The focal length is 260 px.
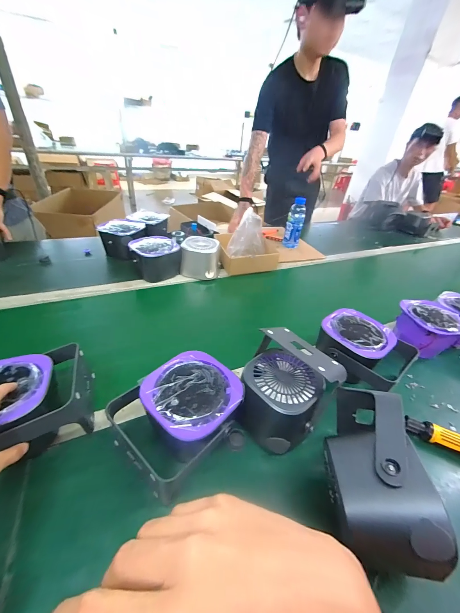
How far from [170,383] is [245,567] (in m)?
0.306

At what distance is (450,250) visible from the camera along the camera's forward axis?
172.7cm

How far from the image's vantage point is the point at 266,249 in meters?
0.988

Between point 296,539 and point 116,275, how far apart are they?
982 millimetres

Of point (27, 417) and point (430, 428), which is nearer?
point (27, 417)

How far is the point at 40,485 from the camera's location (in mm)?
372

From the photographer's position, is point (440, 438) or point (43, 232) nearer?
point (440, 438)

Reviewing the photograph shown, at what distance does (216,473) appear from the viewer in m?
0.412

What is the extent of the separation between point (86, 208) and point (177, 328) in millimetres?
1609

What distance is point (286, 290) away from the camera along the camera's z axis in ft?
7.109

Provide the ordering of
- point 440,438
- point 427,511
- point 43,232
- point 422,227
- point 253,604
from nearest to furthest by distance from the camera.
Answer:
point 253,604 → point 427,511 → point 440,438 → point 43,232 → point 422,227

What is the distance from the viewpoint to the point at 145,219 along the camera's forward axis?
0.979 meters

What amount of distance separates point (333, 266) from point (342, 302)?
0.353 m

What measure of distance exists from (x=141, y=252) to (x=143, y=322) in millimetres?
342

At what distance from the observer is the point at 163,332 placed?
108.8 centimetres

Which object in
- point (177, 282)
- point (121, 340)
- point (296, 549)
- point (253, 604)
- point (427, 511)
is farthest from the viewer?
point (121, 340)

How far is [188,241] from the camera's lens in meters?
0.868

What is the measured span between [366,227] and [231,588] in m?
1.686

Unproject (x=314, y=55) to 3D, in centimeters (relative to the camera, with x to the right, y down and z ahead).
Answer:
(34.7, -103.1, 104.8)

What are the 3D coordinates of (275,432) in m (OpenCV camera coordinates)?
(0.077, 0.216, 0.438)

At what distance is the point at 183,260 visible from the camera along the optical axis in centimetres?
85.9

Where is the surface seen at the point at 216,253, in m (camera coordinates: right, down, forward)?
(-0.046, -0.179, 0.864)

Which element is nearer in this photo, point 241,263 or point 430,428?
point 430,428
